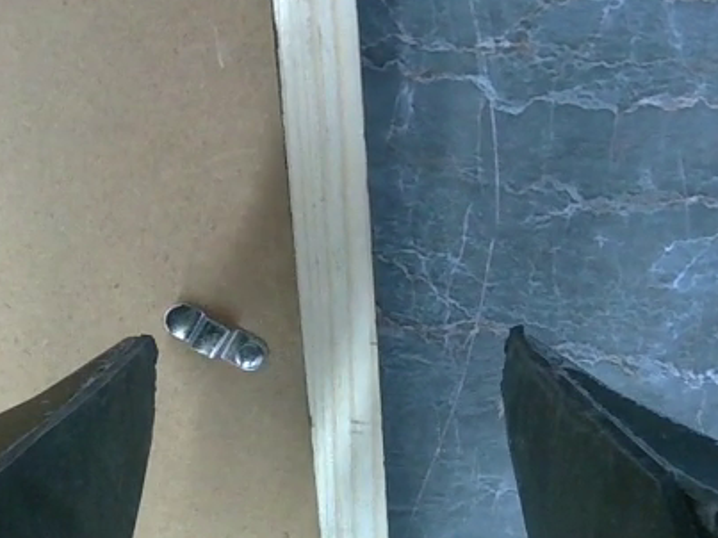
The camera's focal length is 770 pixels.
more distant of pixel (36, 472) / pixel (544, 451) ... Pixel (544, 451)
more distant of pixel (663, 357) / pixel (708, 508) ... Pixel (663, 357)
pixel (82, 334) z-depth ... 162 mm
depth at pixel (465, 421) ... 182 mm
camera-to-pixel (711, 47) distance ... 159 mm
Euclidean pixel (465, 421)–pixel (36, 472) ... 114 mm
